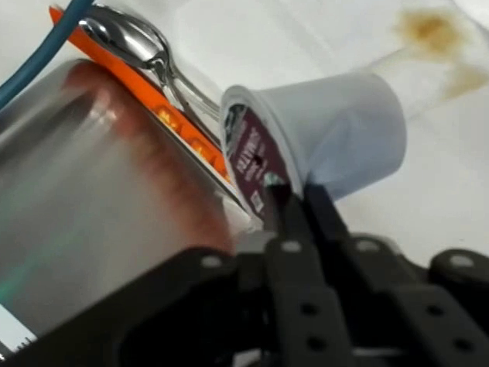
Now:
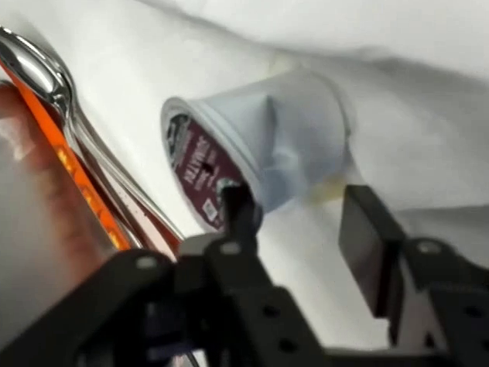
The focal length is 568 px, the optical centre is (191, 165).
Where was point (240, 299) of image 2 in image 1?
on the gripper
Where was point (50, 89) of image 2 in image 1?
[149, 56]
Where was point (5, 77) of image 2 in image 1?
[82, 55]
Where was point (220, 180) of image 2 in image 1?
moved
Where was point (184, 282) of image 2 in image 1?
on the gripper
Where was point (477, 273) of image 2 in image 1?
on the gripper
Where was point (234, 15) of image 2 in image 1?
out of view
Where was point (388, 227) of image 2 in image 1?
on the gripper
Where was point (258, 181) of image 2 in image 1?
moved
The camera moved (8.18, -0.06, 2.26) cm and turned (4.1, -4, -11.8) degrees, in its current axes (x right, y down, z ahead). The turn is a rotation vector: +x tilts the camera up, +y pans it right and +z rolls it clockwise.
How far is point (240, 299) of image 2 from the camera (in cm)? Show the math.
In image 1: it moves with the camera, so can't triangulate
Depth by eye ~ 10.0 cm
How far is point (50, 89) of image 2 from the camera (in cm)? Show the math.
In image 1: (149, 56)
Lens distortion: small
Corrected for the turn = (149, 56) rotated by (-4.1, 4, 11.8) degrees = (207, 95)
Disparity in x = 207 - 50 = 157 px
Pixels from centre = 207 - 191 = 16 px
Depth = (focal length * move right - pixels from centre * move ahead) / disparity = (568 * 8.18 - 16 * 2.26) / 157 = (4646.24 - 36.16) / 157 = 4610.08 / 157 = 29.4 cm
